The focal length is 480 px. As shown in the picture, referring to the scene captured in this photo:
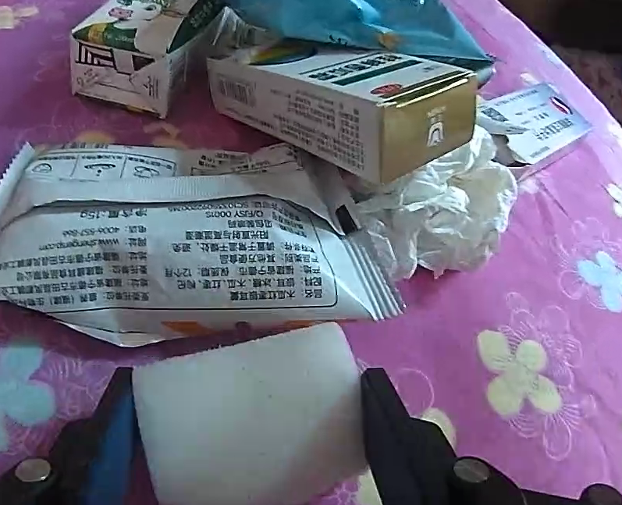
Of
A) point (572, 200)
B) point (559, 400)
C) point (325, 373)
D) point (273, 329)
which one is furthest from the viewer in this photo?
point (572, 200)

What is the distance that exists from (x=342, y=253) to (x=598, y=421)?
127 mm

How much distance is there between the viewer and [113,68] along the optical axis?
0.584 feet

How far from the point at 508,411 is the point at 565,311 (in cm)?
6.1

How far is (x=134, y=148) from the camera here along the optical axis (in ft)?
0.55

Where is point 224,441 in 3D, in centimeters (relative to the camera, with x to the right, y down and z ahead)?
(-1.9, 4.4, 10.4)

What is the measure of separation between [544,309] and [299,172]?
0.12 metres

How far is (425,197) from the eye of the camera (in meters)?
0.17

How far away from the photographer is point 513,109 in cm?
23.8

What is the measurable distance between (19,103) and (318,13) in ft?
0.47

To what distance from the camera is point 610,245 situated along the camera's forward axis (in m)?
0.22

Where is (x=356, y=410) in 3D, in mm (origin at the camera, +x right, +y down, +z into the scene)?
(12, 39, 113)

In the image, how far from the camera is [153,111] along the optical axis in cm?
19.4

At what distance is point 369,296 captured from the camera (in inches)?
5.71

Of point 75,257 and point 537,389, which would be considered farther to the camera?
point 537,389

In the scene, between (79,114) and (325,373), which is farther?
(79,114)

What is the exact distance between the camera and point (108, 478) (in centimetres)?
8.0

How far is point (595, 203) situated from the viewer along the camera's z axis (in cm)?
24.2

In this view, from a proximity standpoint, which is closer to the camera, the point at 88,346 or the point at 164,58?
the point at 88,346

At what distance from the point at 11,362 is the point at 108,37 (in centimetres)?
13.2

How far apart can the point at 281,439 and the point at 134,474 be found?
1.79 inches

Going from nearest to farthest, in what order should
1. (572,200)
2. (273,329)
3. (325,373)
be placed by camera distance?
(325,373), (273,329), (572,200)

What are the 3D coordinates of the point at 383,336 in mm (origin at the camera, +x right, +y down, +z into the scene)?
(25, 28, 161)
